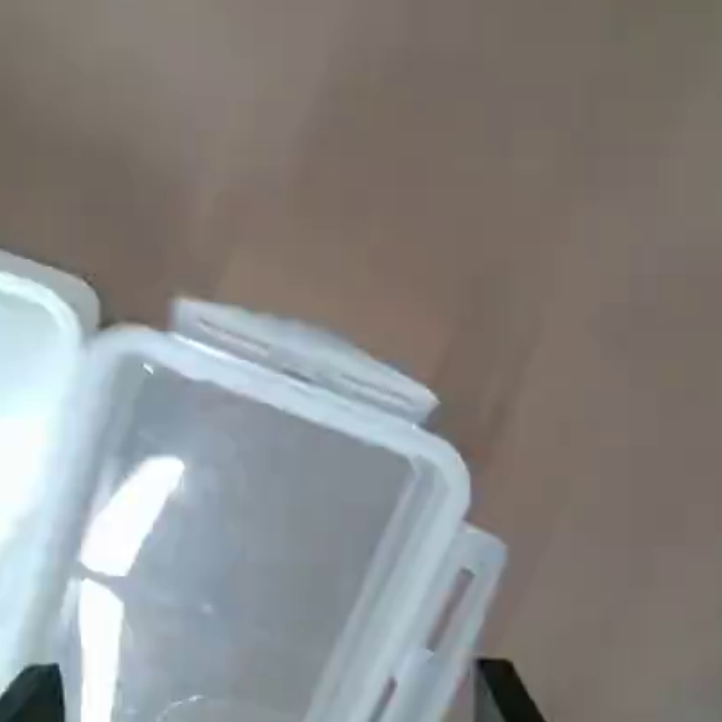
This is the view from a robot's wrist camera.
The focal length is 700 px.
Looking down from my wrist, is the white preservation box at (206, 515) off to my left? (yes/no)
yes
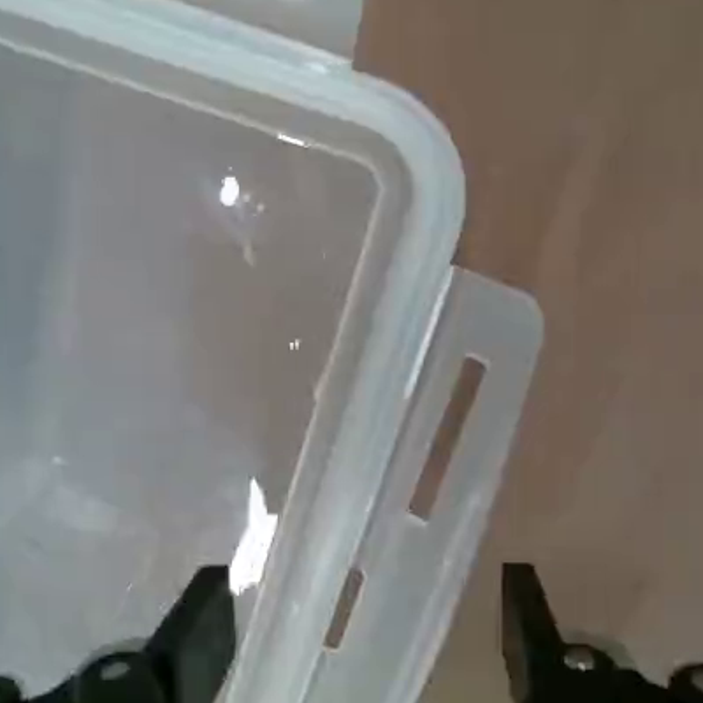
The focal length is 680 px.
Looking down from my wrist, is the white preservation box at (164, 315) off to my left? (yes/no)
yes
